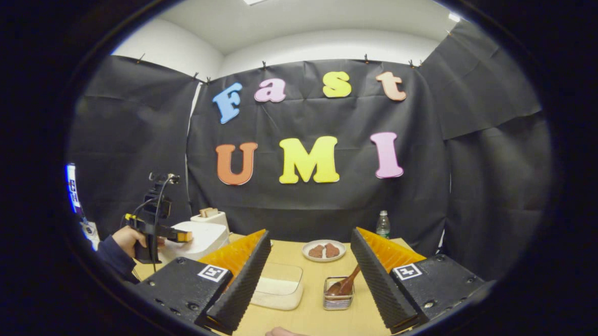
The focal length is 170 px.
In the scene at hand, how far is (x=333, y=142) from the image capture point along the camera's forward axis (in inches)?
37.84

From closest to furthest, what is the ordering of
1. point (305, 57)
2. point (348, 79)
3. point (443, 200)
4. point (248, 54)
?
1. point (443, 200)
2. point (348, 79)
3. point (305, 57)
4. point (248, 54)

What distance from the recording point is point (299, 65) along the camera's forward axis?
42.57 inches

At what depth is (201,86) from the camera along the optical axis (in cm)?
116.5

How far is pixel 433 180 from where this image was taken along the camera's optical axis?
0.748 metres

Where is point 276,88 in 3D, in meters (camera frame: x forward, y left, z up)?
(1.087, 0.174, 0.680)

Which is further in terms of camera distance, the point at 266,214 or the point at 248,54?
the point at 248,54

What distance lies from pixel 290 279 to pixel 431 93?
4.899 ft

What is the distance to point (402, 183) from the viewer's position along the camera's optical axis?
82.3 centimetres

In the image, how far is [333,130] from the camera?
97.5cm

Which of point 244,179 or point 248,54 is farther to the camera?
point 248,54

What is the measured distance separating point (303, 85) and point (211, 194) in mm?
1092

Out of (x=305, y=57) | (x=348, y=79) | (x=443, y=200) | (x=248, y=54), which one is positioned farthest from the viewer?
(x=248, y=54)

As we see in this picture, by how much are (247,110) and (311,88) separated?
1.636 feet

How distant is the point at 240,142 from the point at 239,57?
4.666ft

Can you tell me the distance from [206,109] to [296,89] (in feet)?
2.507

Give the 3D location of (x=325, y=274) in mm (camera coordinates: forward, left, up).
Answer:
(481, -92, -453)

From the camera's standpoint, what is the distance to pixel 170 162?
3.108ft

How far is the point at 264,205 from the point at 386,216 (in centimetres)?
69.8

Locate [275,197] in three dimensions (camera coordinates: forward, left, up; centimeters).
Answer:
(97.5, 14.5, -20.2)

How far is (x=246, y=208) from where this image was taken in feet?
3.227

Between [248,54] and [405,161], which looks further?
[248,54]

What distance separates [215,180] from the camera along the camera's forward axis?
1021 mm
